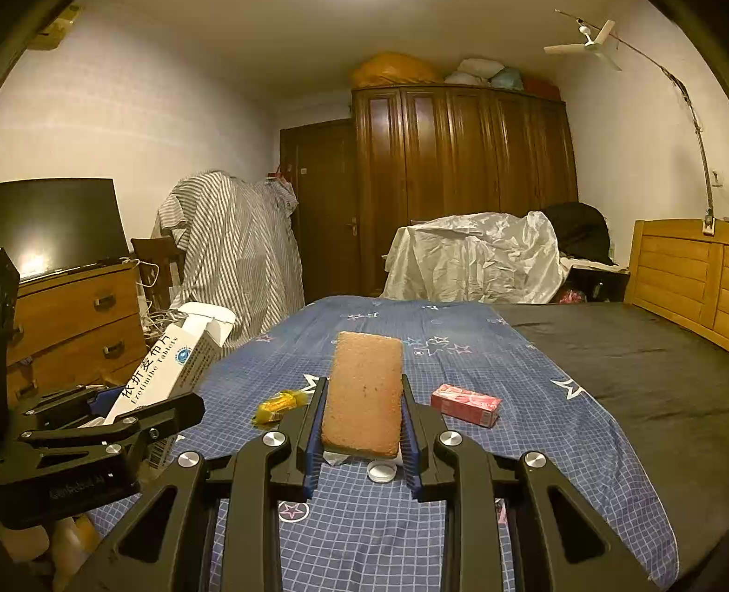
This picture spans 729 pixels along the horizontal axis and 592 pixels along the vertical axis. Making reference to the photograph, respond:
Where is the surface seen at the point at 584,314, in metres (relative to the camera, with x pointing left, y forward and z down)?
(-1.036, 1.054, 0.070)

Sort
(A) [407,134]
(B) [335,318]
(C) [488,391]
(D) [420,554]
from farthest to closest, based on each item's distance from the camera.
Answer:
(A) [407,134], (B) [335,318], (C) [488,391], (D) [420,554]

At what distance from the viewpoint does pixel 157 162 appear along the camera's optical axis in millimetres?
1250

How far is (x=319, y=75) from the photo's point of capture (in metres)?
2.110

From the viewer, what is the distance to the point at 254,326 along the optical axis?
61.23 inches

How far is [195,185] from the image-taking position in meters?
1.404

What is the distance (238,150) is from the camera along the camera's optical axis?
6.859 ft

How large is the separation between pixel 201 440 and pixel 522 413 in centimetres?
57.3

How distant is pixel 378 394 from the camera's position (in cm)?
9.9

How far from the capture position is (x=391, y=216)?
2.146 meters

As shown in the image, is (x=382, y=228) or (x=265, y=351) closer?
(x=265, y=351)

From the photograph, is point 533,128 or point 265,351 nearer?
point 265,351

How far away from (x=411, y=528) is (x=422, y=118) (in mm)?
2466

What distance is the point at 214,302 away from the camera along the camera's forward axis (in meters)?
1.368

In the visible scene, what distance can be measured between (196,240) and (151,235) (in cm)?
31.6

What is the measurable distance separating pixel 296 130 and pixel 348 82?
2.550 ft

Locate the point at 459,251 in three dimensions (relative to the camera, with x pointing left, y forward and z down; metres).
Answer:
(-0.557, 1.607, -0.265)

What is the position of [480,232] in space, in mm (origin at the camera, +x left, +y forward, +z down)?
(-706, 1612, -392)

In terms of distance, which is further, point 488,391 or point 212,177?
point 212,177

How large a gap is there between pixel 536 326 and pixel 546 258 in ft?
2.438

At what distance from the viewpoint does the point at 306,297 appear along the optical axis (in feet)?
9.339

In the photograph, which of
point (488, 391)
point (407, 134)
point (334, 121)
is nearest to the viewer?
point (488, 391)

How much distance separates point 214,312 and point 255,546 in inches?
6.52
